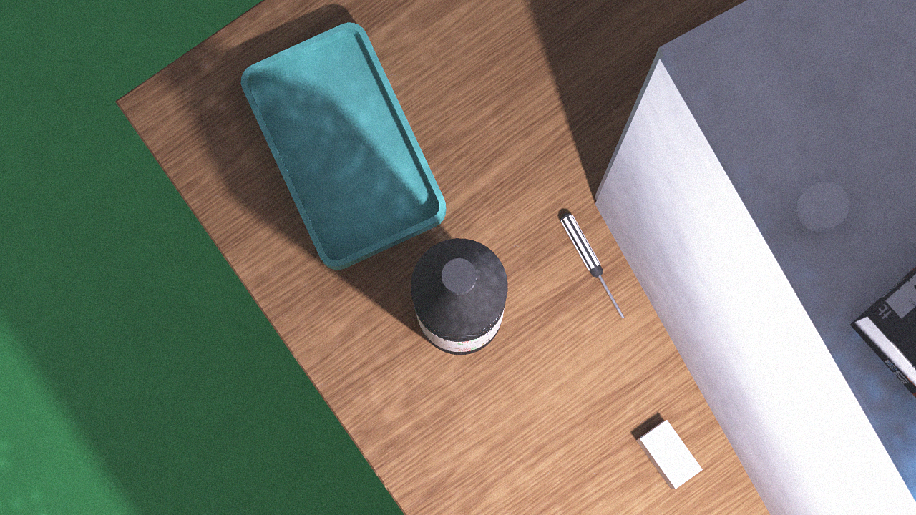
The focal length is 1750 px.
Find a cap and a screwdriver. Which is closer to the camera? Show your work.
Cap: pixel (823, 207), depth: about 118.6 cm
Screwdriver: pixel (585, 252), depth: about 180.9 cm
Comparison: 118.6 < 180.9
Answer: cap
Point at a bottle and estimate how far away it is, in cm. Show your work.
Position in the image: (459, 295)
Opposite edges: (411, 296), (506, 296)
Span in pixels = 506 - 411 = 95 px
Actual span: about 8.5 cm
Depth = focal length * actual span / span in pixels = 1750 * 8.5 / 95 = 156.6 cm
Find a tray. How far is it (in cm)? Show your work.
Position in the image: (343, 146)
Opposite edges: (297, 44), (390, 247)
Span in pixels = sqrt((390 - 297)^2 + (247 - 44)^2) = 223 px
Actual span: about 23.5 cm
Depth = focal length * actual span / span in pixels = 1750 * 23.5 / 223 = 184.4 cm
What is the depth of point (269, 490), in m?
2.646
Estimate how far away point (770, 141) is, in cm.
121.1
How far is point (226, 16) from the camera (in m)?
2.746
